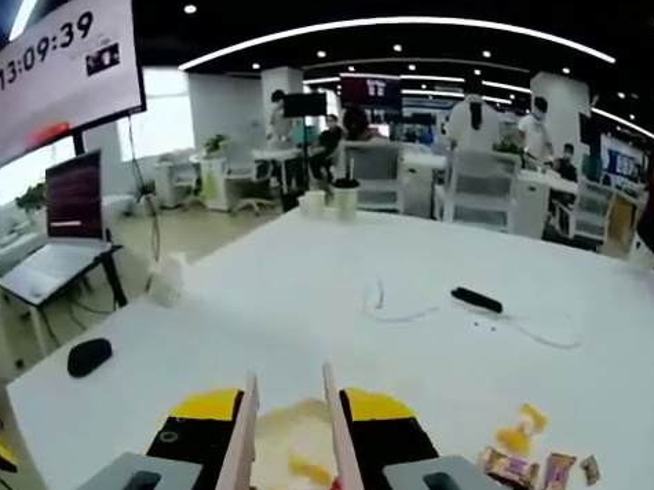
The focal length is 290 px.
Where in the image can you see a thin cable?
[399, 318]

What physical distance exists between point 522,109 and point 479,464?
6.889 meters

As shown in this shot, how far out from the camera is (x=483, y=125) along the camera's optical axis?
1883 millimetres

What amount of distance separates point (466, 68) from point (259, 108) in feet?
15.204

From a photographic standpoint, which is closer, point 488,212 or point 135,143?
point 488,212

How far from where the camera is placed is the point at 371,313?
52.6 centimetres

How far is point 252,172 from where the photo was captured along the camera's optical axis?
353.3cm

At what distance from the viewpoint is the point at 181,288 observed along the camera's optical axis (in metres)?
0.562

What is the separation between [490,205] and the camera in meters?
1.626

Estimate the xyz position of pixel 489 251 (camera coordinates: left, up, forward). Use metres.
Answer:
(-0.485, -0.014, 0.770)

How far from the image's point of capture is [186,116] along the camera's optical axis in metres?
4.573

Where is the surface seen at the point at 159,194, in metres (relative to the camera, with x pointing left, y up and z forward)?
(2.693, 0.848, 4.108)

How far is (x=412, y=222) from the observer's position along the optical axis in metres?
1.004

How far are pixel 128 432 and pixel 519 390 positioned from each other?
0.552 m

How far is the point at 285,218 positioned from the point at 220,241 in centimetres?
204.5

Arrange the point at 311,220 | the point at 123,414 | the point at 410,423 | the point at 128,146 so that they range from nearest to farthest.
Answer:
the point at 410,423
the point at 123,414
the point at 311,220
the point at 128,146

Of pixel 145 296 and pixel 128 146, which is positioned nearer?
pixel 145 296

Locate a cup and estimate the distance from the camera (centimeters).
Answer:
[167,280], 52.4 centimeters

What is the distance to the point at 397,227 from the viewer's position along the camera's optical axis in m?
0.953

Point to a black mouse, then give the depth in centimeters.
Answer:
(88, 355), 34.4 centimeters

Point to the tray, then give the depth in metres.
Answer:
(285, 431), 0.291 metres
